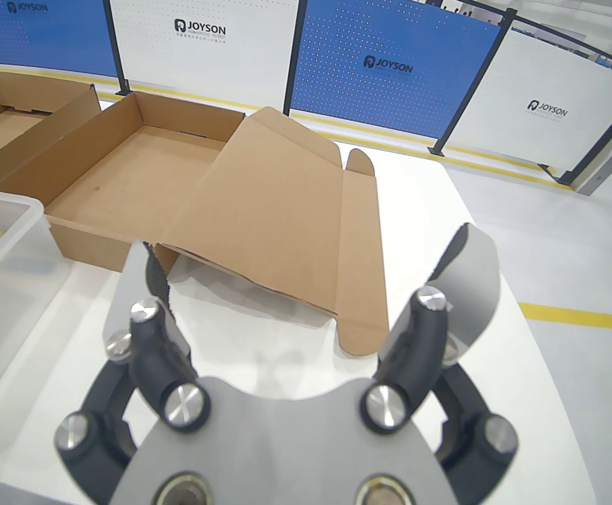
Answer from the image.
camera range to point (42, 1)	159.3 cm
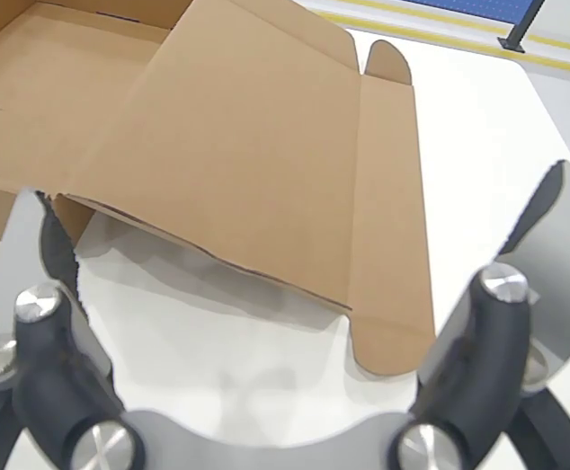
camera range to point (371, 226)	36.0 cm
